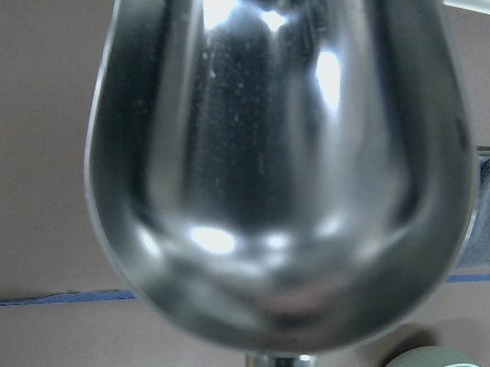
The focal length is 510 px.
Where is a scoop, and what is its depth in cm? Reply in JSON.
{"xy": [281, 174], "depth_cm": 13.0}
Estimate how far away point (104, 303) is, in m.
0.425
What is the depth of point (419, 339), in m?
0.583
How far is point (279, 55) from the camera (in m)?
0.136
